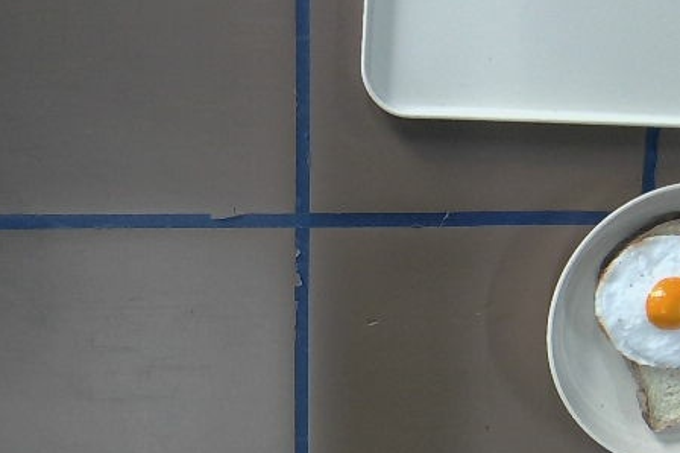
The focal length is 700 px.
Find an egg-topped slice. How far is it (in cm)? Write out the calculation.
Location: (664, 291)
Edge pixels: (663, 236), (663, 367)
Apparent size = 367 − 236 = 131 px
Physical size ≈ 8.9 cm
Depth = focal length × physical size / apparent size = 700 × 8.9 / 131 = 47.6 cm
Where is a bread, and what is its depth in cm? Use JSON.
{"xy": [674, 394], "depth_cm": 49.5}
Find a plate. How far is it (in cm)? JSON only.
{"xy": [589, 371], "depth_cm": 50.3}
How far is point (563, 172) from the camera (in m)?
0.486
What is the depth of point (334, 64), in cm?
47.3
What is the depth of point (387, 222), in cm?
49.1
